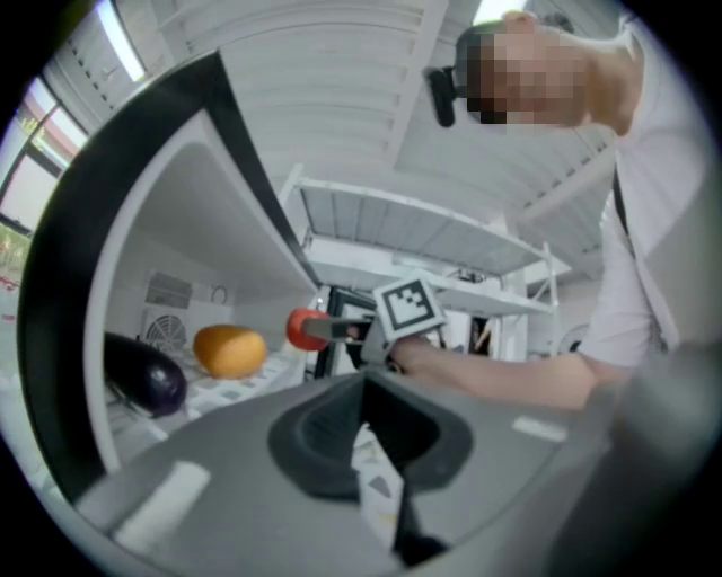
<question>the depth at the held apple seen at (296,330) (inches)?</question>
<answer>about 10 in</answer>
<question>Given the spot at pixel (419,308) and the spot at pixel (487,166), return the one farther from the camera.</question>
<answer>the spot at pixel (487,166)</answer>
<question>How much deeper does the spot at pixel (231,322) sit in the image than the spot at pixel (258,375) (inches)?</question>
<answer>about 6 in</answer>
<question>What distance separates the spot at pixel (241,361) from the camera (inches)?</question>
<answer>about 6 in</answer>
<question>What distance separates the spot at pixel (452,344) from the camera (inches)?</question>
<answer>about 129 in</answer>
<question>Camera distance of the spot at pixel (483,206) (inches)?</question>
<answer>about 63 in</answer>
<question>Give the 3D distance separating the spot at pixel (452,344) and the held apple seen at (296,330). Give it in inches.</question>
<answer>about 150 in</answer>
